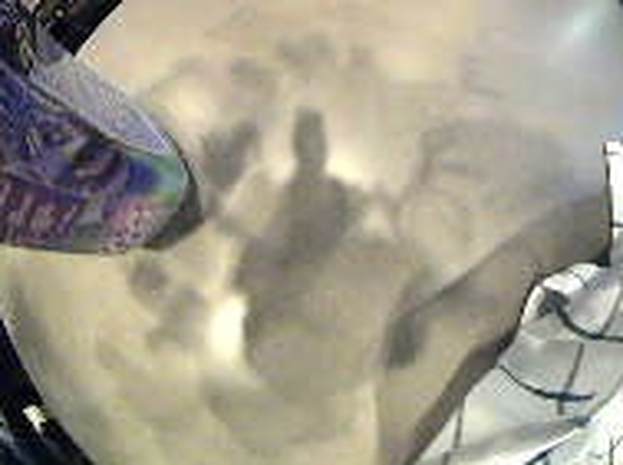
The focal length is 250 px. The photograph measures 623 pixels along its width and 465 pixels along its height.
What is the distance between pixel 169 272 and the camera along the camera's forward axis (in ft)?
0.46

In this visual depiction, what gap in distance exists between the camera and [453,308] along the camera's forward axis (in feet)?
0.40

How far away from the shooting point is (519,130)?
0.12m

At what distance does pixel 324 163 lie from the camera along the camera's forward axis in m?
0.13

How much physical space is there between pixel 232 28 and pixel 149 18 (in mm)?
122

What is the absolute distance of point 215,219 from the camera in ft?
0.46

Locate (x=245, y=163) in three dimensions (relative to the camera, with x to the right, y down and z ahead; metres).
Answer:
(-0.039, -0.040, 0.139)

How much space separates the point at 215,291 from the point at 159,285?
0.04 m

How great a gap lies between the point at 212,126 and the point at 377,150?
0.10m

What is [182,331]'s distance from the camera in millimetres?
136

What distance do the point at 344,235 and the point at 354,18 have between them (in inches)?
6.32

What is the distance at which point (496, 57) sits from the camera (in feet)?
0.41

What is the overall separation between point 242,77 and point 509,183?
7.37 inches

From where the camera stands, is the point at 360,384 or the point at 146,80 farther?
the point at 146,80

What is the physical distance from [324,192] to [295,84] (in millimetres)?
75

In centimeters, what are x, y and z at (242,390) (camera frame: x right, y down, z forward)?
(-3.8, 9.1, 13.0)

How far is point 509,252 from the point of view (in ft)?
0.39

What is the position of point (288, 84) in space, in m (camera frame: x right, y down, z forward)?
(-0.016, -0.094, 0.140)

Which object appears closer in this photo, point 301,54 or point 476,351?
point 476,351

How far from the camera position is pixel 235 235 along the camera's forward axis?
137 mm
